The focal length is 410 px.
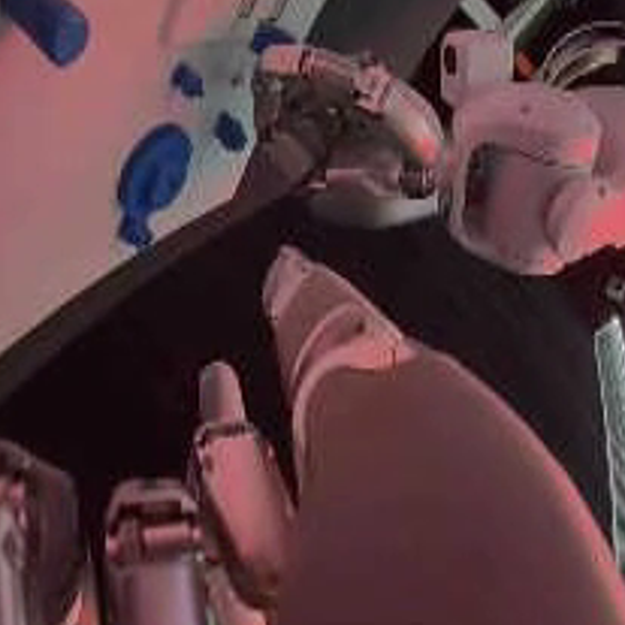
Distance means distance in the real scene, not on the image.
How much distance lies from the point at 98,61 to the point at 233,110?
0.531 feet

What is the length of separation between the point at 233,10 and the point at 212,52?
0.03m

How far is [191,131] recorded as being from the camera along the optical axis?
0.983 ft

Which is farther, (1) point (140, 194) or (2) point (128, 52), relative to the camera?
(1) point (140, 194)

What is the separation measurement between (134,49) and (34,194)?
0.08 metres

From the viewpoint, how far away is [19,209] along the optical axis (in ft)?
0.61

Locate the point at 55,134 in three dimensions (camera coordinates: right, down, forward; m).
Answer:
(-0.127, -0.078, 0.181)

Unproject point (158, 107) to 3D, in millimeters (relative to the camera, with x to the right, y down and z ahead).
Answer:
(-97, -109, 247)

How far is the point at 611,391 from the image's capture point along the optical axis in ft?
7.01

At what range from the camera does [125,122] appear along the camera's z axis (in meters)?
0.23

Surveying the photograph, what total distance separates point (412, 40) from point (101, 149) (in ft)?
1.68

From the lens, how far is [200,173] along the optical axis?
1.160ft

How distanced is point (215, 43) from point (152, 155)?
0.07 m

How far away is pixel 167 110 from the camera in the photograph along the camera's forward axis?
0.26m

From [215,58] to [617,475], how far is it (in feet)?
7.48

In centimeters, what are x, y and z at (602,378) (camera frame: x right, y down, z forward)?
(194.4, 26.0, 229.6)

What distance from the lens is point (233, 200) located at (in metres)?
0.47

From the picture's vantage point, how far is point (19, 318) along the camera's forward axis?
23.6 centimetres

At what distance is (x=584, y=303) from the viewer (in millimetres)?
2675
